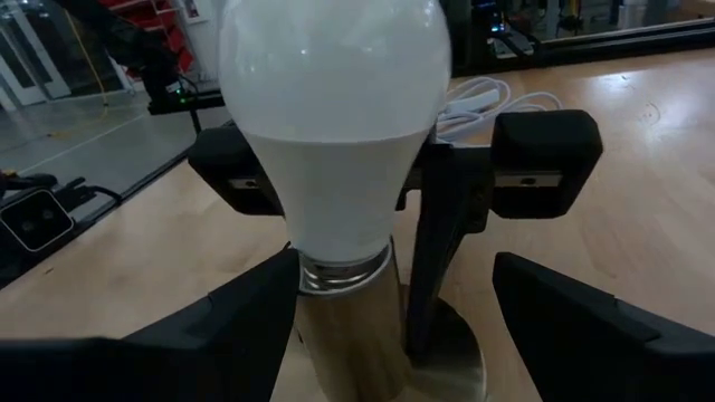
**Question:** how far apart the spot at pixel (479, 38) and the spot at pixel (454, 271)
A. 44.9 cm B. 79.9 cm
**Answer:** A.

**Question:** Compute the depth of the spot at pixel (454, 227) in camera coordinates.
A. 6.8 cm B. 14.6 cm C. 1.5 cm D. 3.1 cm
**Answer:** B.

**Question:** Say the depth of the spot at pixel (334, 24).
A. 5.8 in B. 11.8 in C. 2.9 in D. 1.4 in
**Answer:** C.

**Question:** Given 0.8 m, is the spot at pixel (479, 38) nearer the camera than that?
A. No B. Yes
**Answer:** B.

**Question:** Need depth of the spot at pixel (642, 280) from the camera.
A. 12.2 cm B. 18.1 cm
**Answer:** B.

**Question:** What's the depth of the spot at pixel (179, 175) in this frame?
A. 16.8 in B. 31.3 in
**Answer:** A.

